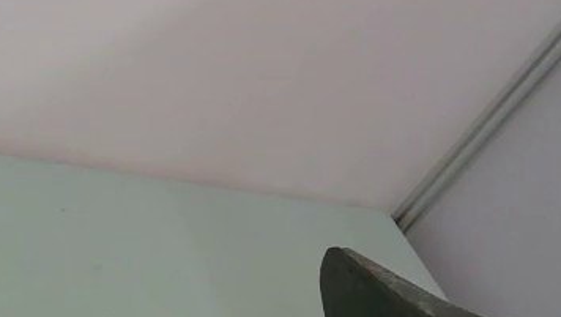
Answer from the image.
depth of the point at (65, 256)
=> 0.726 meters
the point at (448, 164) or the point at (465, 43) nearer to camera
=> the point at (465, 43)
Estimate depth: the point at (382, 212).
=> 1.189 meters
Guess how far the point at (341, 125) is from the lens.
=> 1.017 meters
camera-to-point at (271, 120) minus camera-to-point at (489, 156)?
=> -0.183 meters
